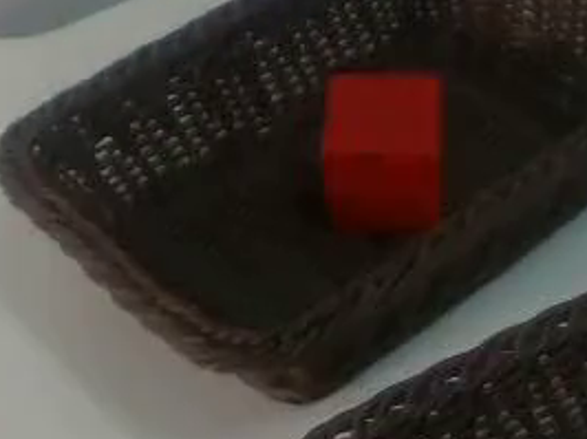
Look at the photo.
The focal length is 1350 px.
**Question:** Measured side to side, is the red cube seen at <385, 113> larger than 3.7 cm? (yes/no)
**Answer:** Yes.

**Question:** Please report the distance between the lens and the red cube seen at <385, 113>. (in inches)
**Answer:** Roughly 22.6 in.

